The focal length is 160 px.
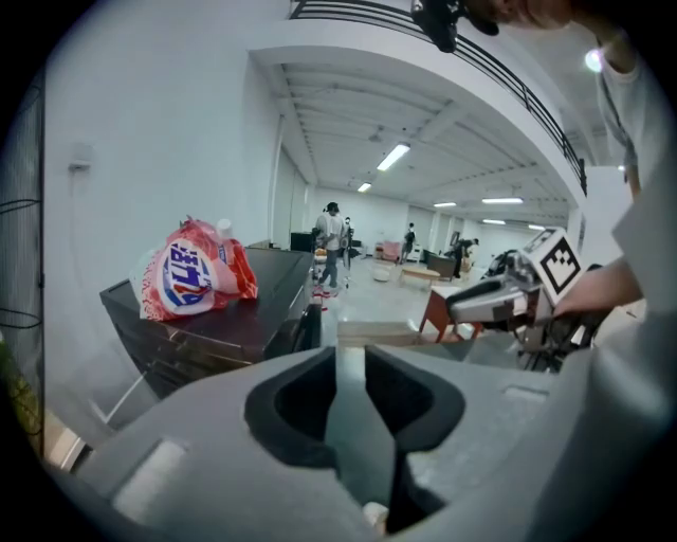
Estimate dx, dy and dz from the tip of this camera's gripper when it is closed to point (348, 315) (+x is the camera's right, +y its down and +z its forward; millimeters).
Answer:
(70, 582, 2001)

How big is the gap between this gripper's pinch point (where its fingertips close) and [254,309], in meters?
0.22

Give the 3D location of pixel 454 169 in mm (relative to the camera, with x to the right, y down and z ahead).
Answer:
(2276, -2033, 2548)

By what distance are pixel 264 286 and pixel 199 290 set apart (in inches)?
6.37

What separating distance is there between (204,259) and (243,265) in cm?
6.4

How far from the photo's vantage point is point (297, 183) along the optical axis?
12.028 feet

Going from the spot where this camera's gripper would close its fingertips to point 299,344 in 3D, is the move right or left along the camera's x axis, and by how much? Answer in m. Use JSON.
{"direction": "left", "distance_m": 0.111}

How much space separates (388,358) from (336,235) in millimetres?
2687

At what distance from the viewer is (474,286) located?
0.20 metres

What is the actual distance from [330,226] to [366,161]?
6.262 ft

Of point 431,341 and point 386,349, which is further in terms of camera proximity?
point 431,341

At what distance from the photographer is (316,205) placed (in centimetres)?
491.1

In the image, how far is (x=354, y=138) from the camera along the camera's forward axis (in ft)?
7.50

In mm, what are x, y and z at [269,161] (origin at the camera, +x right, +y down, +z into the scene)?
(-874, -1284, 1584)

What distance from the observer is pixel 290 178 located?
2999 mm

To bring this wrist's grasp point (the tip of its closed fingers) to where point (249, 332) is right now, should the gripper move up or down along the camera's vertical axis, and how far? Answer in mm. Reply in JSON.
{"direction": "down", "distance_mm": 39}

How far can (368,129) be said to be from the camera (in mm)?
1974

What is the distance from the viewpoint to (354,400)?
31.53 inches

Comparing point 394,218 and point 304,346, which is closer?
point 304,346

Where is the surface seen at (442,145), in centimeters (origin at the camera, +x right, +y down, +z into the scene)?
(158.0, -196.3, 189.7)

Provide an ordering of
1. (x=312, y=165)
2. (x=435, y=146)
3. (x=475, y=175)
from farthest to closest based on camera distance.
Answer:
(x=312, y=165) > (x=475, y=175) > (x=435, y=146)

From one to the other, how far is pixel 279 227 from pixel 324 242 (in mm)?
887

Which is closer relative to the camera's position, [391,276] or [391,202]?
[391,276]

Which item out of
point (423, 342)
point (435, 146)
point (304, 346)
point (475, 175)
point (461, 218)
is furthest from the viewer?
point (461, 218)

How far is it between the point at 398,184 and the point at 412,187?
46.4cm

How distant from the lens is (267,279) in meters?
0.39

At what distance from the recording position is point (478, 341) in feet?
4.46
